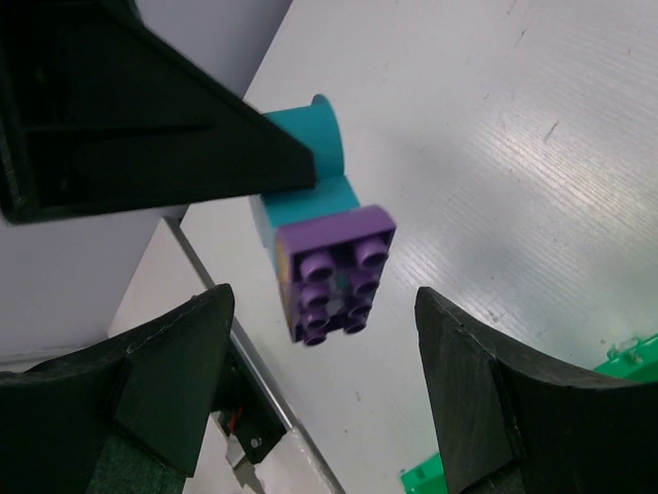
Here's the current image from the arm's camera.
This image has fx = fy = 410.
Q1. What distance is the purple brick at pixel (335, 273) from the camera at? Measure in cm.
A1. ~11.8 centimetres

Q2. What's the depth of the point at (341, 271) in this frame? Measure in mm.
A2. ~118 millimetres

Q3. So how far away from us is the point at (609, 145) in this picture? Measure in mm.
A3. ~288 millimetres

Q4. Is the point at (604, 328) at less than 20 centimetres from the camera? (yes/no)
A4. No

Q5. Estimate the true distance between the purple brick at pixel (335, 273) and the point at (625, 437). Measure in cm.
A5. ~8.2 centimetres

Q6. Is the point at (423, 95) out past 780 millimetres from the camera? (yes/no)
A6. No

